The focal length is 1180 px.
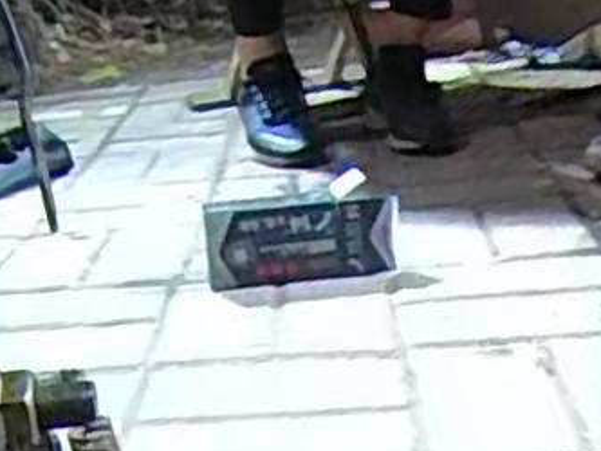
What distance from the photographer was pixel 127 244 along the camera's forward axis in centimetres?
119.3

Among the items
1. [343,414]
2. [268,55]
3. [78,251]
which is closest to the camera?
[343,414]

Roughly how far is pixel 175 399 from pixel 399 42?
89.6cm

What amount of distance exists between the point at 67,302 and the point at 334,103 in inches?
31.31

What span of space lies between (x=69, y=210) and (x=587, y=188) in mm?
570

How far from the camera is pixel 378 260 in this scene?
41.34 inches

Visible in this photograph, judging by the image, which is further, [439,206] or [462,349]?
[439,206]

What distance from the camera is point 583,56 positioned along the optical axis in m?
1.78

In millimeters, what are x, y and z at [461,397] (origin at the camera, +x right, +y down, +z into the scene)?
(109, 117, 813)

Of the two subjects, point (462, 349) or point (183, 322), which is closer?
point (462, 349)

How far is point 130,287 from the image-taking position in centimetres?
105.8

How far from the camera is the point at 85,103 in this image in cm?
197.7

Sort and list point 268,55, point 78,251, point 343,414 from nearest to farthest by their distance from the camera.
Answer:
point 343,414, point 78,251, point 268,55

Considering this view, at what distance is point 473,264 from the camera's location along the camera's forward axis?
105.5 cm

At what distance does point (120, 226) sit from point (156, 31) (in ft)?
4.59

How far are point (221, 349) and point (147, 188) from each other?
0.49m

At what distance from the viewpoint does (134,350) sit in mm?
936

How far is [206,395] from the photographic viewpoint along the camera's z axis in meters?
0.84

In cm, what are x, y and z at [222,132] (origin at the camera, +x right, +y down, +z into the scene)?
(-11.0, -13.2, 167.2)

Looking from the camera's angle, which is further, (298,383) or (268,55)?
(268,55)

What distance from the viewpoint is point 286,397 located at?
32.70 inches

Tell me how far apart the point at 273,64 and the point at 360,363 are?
73.9 cm

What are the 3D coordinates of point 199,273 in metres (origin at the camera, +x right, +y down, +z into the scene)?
(-0.095, 0.045, 1.102)
